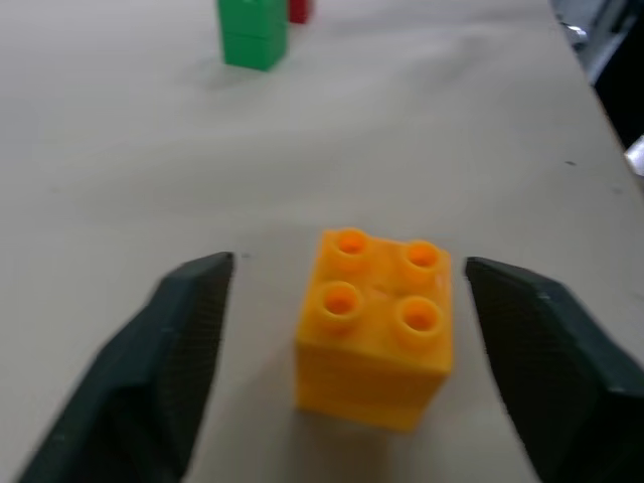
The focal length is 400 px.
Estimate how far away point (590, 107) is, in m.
0.228
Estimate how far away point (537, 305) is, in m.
0.076
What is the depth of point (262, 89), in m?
0.229
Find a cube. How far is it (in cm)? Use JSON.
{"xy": [375, 327], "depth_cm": 8.7}
